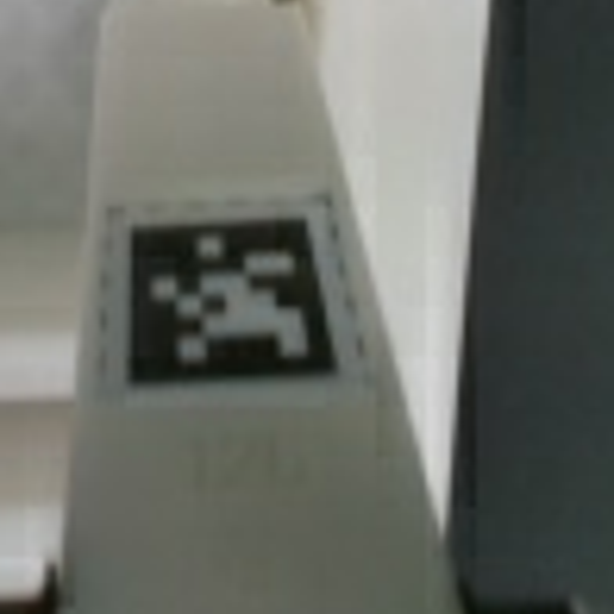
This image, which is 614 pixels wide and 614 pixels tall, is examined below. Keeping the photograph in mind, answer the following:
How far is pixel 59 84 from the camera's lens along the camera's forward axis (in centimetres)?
18.0

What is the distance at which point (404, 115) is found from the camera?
165mm

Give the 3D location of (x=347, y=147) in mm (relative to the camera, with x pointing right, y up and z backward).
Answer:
(7, 15, -164)

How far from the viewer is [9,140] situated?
180mm

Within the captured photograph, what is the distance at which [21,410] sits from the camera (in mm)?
176

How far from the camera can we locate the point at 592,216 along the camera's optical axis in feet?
0.689

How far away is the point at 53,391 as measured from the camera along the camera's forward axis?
16.4 centimetres

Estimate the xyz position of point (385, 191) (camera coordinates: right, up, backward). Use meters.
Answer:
(0.013, 0.011, -0.168)

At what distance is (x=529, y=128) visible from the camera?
202 mm

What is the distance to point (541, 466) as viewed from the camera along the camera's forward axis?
22.3 cm

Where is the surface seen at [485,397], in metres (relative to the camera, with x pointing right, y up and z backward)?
(0.037, -0.010, -0.216)

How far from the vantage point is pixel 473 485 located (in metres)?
0.220
